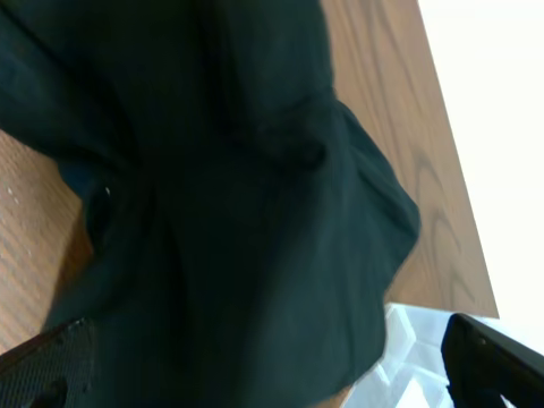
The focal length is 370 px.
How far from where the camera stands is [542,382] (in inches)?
2.45

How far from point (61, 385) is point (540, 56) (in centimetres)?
50.5

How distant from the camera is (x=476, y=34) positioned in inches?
16.78

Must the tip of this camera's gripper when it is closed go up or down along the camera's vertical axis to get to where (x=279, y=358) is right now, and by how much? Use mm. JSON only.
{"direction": "down", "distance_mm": 47}

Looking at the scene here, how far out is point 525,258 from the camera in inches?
22.42

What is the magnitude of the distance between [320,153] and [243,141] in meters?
0.043

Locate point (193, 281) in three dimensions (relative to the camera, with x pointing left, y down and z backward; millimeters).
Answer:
(35, 34, -160)

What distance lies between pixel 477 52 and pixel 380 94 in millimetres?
142

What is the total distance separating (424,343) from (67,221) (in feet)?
1.429

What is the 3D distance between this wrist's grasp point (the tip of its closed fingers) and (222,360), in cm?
8.6

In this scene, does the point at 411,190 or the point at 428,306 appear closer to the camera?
the point at 411,190

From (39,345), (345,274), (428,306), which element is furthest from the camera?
(428,306)

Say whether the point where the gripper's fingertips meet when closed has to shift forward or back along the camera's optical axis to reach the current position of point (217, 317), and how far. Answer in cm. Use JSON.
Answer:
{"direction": "forward", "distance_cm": 7.1}

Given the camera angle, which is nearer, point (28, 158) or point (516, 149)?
point (28, 158)

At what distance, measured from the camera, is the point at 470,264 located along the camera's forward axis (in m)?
0.582

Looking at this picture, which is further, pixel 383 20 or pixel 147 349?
pixel 383 20

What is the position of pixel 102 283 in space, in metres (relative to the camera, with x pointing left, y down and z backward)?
(0.071, 0.034, -0.151)

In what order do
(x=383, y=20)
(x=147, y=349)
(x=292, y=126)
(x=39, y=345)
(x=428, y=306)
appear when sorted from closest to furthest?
(x=39, y=345) → (x=147, y=349) → (x=292, y=126) → (x=383, y=20) → (x=428, y=306)

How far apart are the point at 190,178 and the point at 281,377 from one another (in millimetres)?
118

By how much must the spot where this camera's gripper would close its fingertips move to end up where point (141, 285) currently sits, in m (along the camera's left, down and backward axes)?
(0.051, 0.000, -0.058)

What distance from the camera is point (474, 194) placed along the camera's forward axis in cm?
55.7

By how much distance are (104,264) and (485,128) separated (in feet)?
1.635

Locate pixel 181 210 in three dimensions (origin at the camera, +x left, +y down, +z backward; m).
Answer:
(0.039, 0.003, -0.156)

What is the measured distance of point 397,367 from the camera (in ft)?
1.443

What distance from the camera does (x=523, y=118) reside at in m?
0.449

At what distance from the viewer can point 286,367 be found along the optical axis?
19.8 centimetres

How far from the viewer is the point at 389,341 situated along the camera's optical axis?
42.6cm
